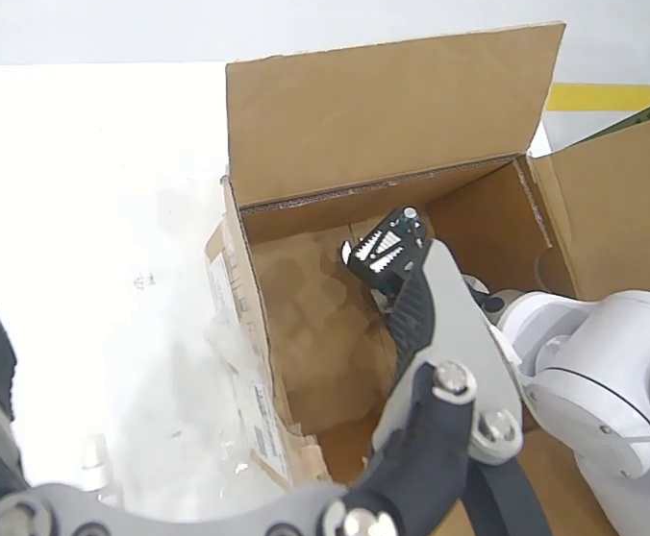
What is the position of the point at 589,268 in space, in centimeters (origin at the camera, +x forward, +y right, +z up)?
(49.2, 23.7, 0.1)

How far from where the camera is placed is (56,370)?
0.445 meters

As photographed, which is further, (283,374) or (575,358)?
(283,374)

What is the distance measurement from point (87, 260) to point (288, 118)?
0.939 ft

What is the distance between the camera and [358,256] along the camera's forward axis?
412mm

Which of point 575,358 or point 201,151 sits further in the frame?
point 201,151

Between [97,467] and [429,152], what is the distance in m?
0.450

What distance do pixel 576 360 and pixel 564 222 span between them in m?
0.197

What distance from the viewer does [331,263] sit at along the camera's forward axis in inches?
22.64

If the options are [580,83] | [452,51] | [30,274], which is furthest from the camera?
[580,83]

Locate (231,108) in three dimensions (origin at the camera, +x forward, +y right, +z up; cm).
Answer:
(32.2, -6.5, 11.6)

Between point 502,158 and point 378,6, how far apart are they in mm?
1235

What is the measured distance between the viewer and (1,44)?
1043 millimetres

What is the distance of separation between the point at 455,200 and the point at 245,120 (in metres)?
0.321

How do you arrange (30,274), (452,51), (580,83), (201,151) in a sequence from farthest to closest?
(580,83) → (201,151) → (30,274) → (452,51)

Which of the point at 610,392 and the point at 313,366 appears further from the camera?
the point at 313,366

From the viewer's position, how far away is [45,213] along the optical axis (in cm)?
45.9

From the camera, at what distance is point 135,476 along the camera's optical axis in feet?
1.523

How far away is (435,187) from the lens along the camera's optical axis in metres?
0.528

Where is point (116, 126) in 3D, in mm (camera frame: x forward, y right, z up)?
(504, -244, 171)

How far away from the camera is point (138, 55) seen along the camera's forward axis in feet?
3.887

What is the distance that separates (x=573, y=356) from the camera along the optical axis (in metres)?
0.342

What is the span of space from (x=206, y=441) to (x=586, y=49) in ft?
6.193
